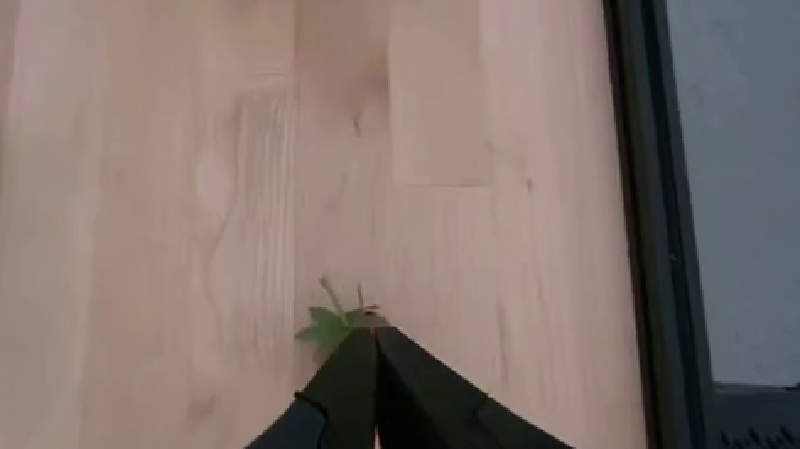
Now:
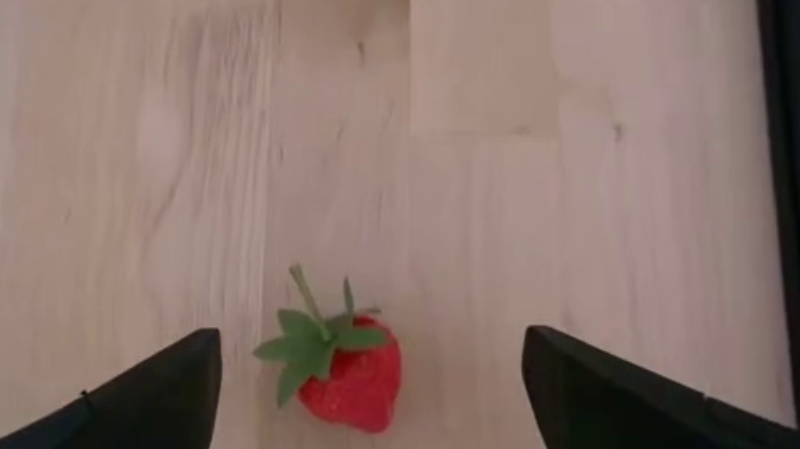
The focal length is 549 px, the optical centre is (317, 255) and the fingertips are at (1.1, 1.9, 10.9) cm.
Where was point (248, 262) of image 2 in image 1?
[284, 274]
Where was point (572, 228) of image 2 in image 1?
[502, 250]
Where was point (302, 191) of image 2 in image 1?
[320, 224]
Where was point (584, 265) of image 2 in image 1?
[510, 274]
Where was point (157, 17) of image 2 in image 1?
[207, 98]
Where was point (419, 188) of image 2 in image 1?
[400, 222]
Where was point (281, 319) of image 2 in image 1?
[311, 314]
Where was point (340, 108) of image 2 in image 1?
[343, 165]
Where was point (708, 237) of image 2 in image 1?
[586, 255]
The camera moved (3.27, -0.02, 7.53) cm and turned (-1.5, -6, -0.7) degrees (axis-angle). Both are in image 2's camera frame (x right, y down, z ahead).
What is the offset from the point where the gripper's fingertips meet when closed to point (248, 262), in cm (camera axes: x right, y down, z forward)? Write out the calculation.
Same point in image 1: (284, 274)
Lens distortion: small
Without the rotation = (284, 274) rotated by (1.5, 6, 0.7) degrees = (341, 260)
Shift in x = 341 − 248 = 93 px
Pixels from centre = 341 − 317 = 24 px
Depth = (focal length × move right − pixels from centre × move ahead) ÷ shift = (549 × 3.27 − 24 × 7.53) ÷ 93 = (1795.23 − 180.72) ÷ 93 = 1614.51 ÷ 93 = 17.4 cm
Right of the camera = (x − centre x) × depth ÷ focal length = (248 − 317) × 17.4 ÷ 549 = -2.2 cm
Down from the camera = (y − centre y) × depth ÷ focal length = (262 − 255) × 17.4 ÷ 549 = 0.2 cm
From the fingertips = (right, down, depth) − fingertips = (-2.2, 0.2, 17.4) − (1.1, 1.9, 10.9) = (-3.3, -1.7, 6.5) cm
Between the fingers? no
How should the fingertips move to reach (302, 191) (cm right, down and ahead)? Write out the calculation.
Same point in image 1: (320, 224)
Lens distortion: small
Without the rotation = (320, 224) rotated by (1.5, 6, 0.7) degrees = (378, 210)
Shift in x = 378 − 302 = 76 px
Pixels from centre = 378 − 317 = 61 px
Depth = (focal length × move right − pixels from centre × move ahead) ÷ shift = (549 × 3.27 − 61 × 7.53) ÷ 76 = (1795.23 − 459.33) ÷ 76 = 1335.9 ÷ 76 = 17.6 cm
Right of the camera = (x − centre x) × depth ÷ focal length = (302 − 317) × 17.6 ÷ 549 = -0.5 cm
Down from the camera = (y − centre y) × depth ÷ focal length = (191 − 255) × 17.6 ÷ 549 = -2.1 cm
From the fingertips = (right, down, depth) − fingertips = (-0.5, -2.1, 17.6) − (1.1, 1.9, 10.9) = (-1.6, -4.0, 6.7) cm
Between the fingers? no
